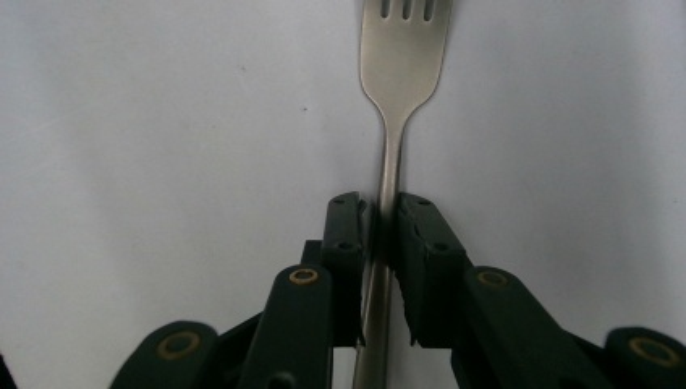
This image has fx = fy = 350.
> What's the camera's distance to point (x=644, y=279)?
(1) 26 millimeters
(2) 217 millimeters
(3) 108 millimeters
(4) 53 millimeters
3
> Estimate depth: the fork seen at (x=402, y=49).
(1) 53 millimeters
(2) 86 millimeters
2
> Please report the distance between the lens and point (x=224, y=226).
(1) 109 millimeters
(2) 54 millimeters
1
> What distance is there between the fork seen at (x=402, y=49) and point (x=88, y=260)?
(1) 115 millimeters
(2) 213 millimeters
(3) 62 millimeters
1
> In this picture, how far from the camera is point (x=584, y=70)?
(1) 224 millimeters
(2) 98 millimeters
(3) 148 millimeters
2
